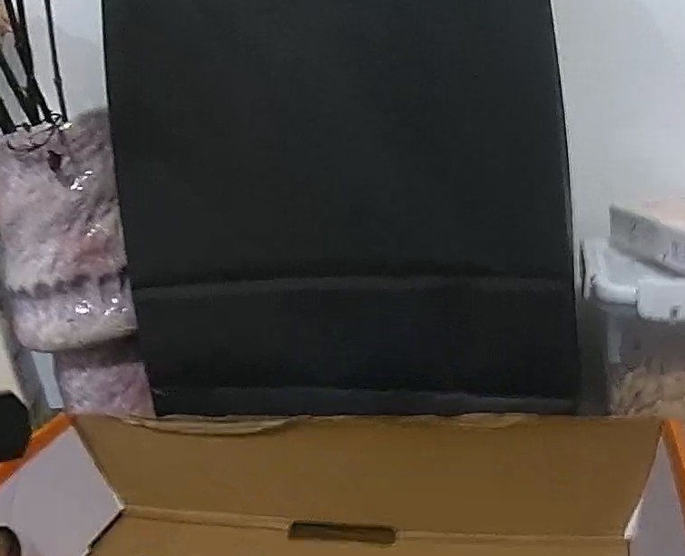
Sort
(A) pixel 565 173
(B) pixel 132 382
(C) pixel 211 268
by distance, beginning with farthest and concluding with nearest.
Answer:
1. (B) pixel 132 382
2. (C) pixel 211 268
3. (A) pixel 565 173

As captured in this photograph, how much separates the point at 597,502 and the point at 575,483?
1.5 cm

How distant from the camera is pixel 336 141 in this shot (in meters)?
0.327

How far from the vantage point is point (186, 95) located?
0.352m

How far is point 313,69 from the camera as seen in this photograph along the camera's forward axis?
32.2cm

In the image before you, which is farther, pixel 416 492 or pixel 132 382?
pixel 132 382

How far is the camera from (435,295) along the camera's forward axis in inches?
12.85

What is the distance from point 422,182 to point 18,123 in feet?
0.849

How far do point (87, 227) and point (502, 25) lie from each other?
26.4 cm

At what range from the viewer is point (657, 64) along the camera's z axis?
36.0cm

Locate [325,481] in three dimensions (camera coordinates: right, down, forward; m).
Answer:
(-0.009, 0.100, 0.325)

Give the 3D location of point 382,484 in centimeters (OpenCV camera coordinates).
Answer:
(1.9, 10.0, 31.5)

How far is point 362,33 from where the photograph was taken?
0.307 meters

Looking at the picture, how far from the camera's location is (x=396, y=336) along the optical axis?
34.0cm

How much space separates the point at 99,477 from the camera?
1.203 ft

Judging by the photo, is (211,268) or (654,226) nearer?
(654,226)

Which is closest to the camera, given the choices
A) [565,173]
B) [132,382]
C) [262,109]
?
[565,173]

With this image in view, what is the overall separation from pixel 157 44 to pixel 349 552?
11.40 inches

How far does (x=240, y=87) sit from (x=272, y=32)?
33mm

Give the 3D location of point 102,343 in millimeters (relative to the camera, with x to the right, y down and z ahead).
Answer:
(-152, 37, 408)

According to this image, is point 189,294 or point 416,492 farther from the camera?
point 189,294

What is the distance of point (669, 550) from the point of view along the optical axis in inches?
8.53

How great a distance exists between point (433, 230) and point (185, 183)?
0.141 m
